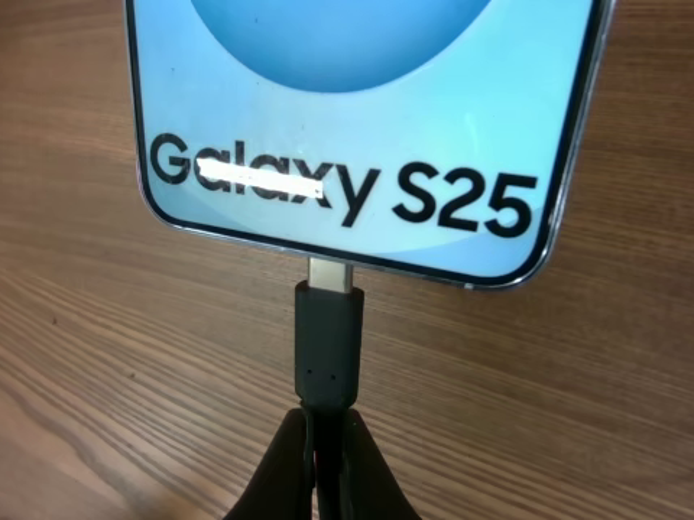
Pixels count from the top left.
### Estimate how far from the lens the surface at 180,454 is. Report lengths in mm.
341 mm

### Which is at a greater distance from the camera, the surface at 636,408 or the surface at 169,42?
the surface at 636,408

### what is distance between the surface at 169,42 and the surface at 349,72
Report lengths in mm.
28 mm

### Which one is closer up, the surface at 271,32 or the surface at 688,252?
the surface at 271,32

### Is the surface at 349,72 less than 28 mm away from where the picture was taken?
nope

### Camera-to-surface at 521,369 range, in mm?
268 mm

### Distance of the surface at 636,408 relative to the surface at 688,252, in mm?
84 mm

